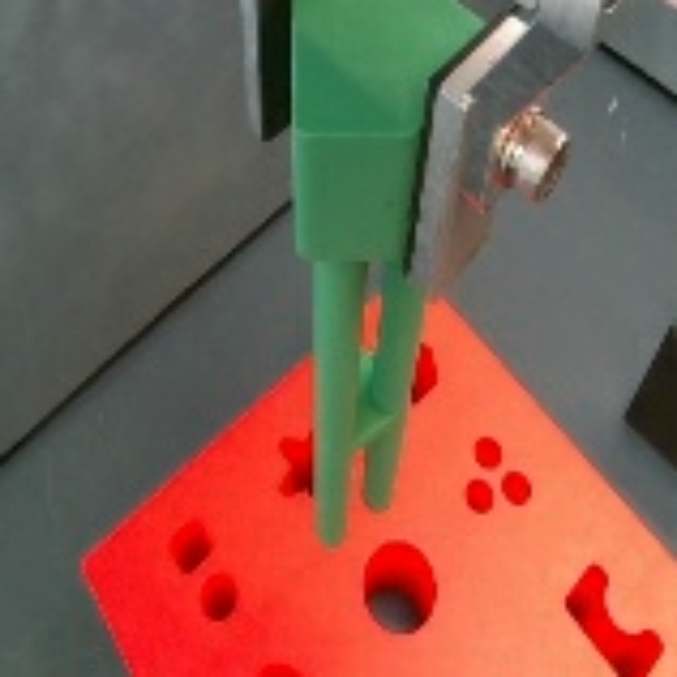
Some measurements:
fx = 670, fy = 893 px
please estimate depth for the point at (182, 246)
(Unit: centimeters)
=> The camera is 45.8 cm from the point at (182, 246).
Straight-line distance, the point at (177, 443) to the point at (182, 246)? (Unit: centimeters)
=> Best guess: 10.5 cm.
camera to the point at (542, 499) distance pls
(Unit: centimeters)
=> 35.1 cm, roughly.
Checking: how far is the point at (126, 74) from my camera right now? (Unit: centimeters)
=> That's 42.1 cm.
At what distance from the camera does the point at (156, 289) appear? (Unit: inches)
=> 17.7 in.
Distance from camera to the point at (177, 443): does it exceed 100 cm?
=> nope
